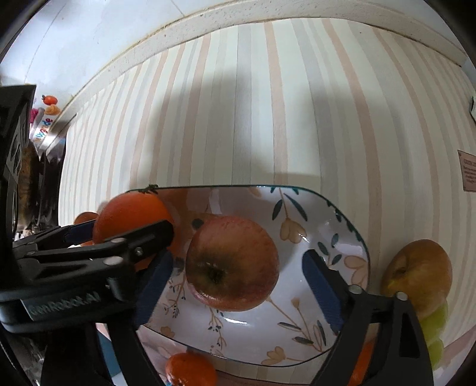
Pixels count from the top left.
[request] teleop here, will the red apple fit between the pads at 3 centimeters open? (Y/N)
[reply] N
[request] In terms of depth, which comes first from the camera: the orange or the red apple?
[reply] Going with the red apple.
